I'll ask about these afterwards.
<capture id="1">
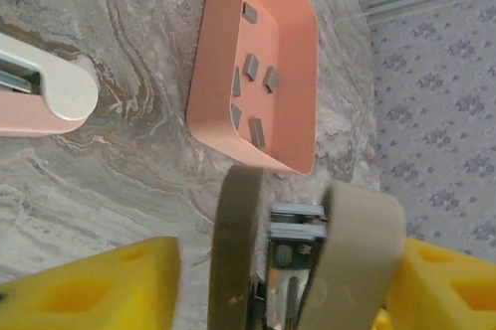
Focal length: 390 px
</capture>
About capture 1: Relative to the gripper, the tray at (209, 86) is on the left.
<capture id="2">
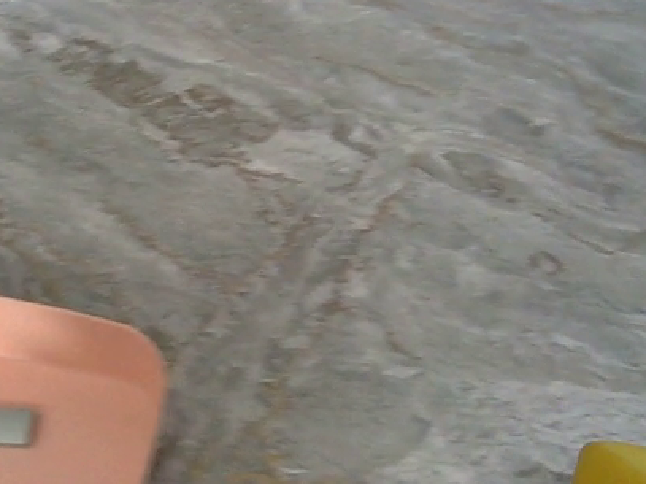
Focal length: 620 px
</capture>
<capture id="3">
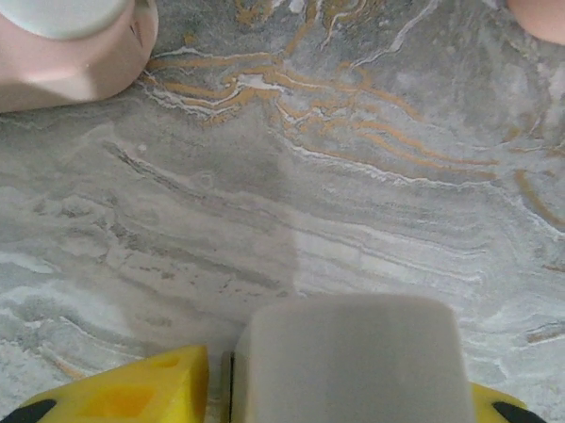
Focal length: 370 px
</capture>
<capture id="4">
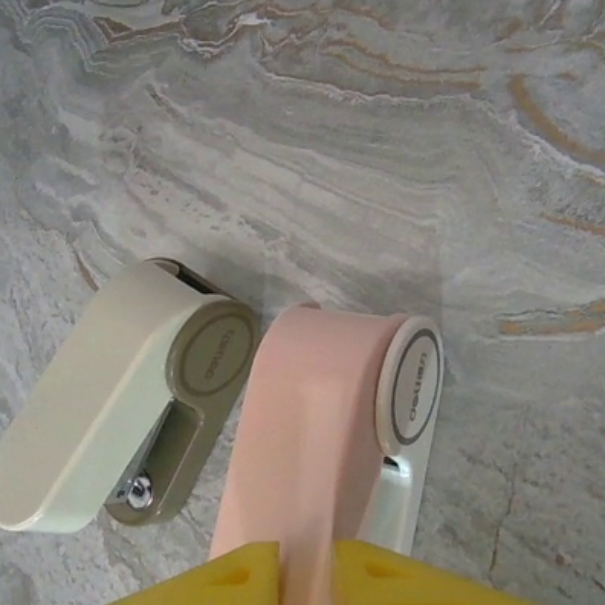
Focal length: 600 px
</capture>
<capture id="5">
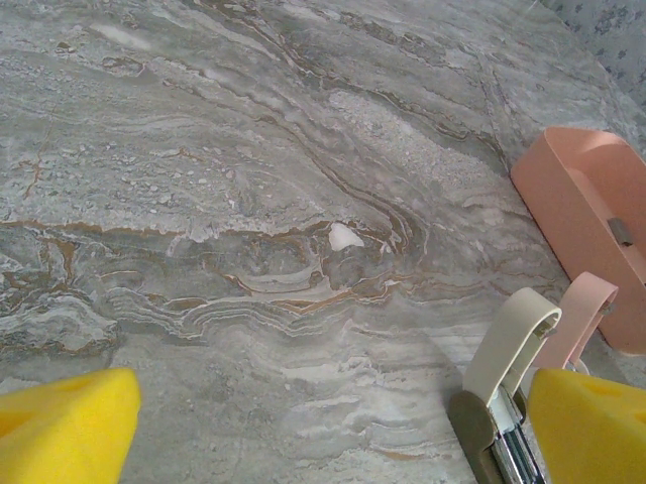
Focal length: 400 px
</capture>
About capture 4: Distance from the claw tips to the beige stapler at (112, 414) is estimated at 2.1 inches.
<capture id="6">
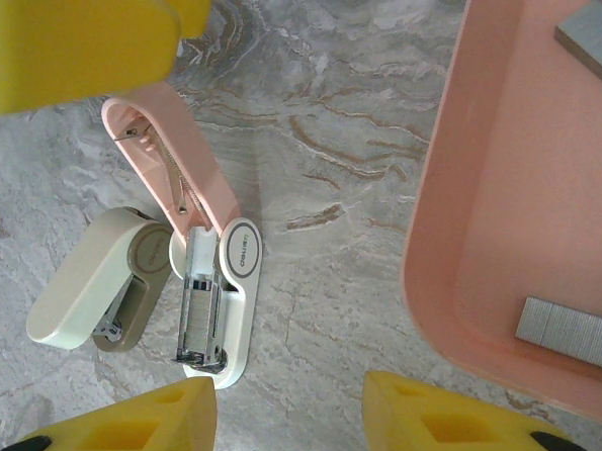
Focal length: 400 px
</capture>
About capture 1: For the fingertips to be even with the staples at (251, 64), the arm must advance 10.6 inches.
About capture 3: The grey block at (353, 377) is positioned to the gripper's right.
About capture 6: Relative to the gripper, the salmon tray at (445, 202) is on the right.
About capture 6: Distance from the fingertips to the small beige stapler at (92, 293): 4.0 inches.
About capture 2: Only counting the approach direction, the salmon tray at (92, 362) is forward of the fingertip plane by 4.8 inches.
